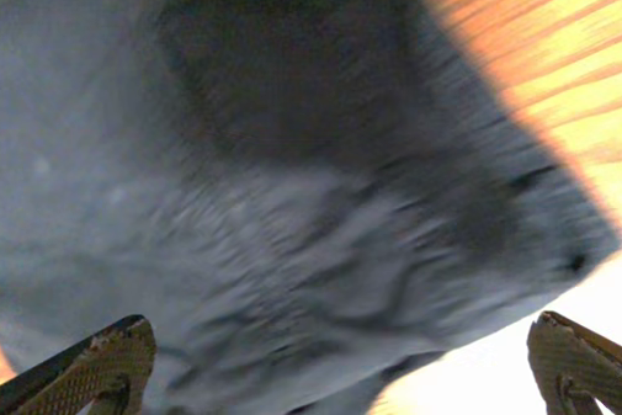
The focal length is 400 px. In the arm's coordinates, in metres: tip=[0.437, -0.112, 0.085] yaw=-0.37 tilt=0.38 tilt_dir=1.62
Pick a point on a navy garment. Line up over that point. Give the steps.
Navy garment: at (246, 169)
Going straight down, the gripper lands at: (372, 245)
Gap right in the picture ≈ -0.061 m
Gap up in the picture ≈ 0.035 m
Picture right, in the arm's axes = (cos(yaw), sin(yaw)) = (cos(-0.37), sin(-0.37)) = (0.932, -0.362)
Picture up, in the arm's axes = (-sin(yaw), cos(yaw)) = (0.362, 0.932)
Move = gap right × picture right + gap up × picture up = -0.061 × (0.932, -0.362) + 0.035 × (0.362, 0.932) = (-0.044, 0.055) m
Target = tip + move = (0.437, -0.112) + (-0.044, 0.055) = (0.393, -0.057) m
Distance to move = √((-0.044)² + 0.055²) = 0.070 m
Lined up before the move (within 0.02 m)? 0.070 ≥ 0.02, so no
